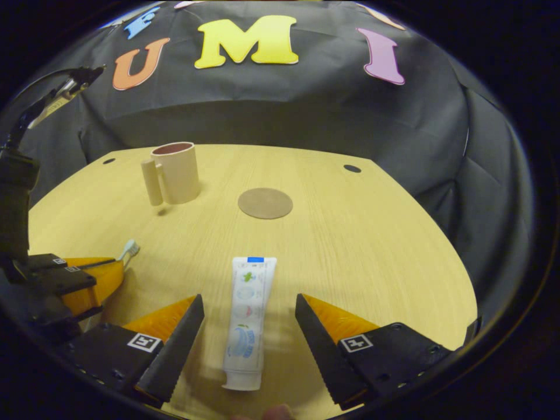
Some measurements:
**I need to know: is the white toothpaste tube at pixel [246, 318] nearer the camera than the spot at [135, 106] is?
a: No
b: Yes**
b

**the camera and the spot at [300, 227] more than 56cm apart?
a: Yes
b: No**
b

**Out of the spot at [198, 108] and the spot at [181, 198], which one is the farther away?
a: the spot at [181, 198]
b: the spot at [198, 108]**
b

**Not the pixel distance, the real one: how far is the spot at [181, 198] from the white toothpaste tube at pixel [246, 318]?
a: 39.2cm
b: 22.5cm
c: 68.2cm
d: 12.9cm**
b

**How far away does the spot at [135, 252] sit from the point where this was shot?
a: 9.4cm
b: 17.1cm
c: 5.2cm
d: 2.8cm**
b

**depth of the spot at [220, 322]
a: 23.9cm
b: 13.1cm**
b

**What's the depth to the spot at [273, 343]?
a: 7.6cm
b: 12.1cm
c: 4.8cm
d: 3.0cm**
b

